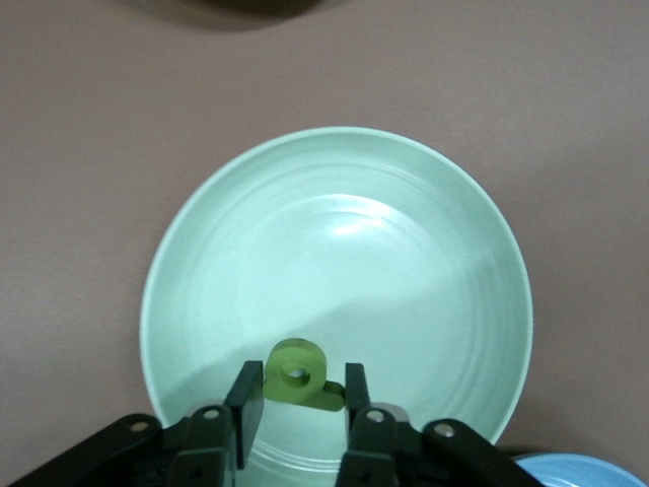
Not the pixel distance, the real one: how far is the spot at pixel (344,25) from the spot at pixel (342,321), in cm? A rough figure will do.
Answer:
17 cm
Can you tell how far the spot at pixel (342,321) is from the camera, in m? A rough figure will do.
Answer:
0.21 m
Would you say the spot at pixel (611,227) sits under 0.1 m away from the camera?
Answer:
no
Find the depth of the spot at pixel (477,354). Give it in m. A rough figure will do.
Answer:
0.22 m
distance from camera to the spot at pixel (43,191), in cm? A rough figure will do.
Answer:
20 cm
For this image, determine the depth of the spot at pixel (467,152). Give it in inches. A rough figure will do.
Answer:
9 in
